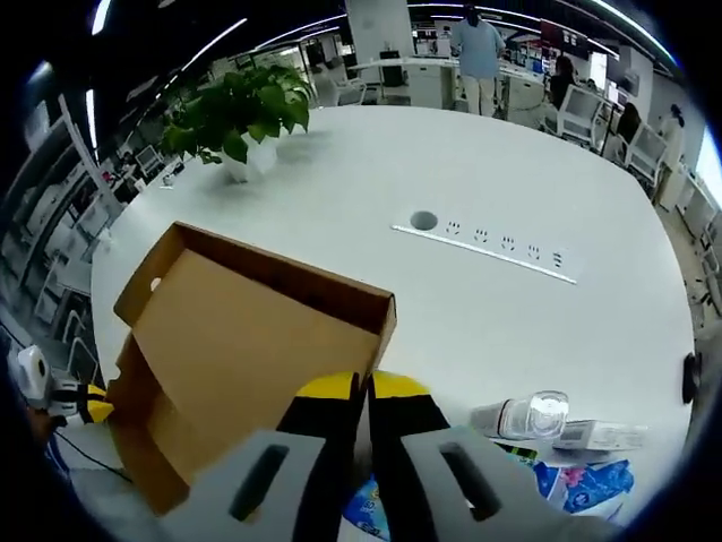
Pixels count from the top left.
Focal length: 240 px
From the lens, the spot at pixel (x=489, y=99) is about 5 ft away.
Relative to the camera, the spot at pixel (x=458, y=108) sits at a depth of 8 ft.
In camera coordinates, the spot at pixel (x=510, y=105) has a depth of 6 ft.
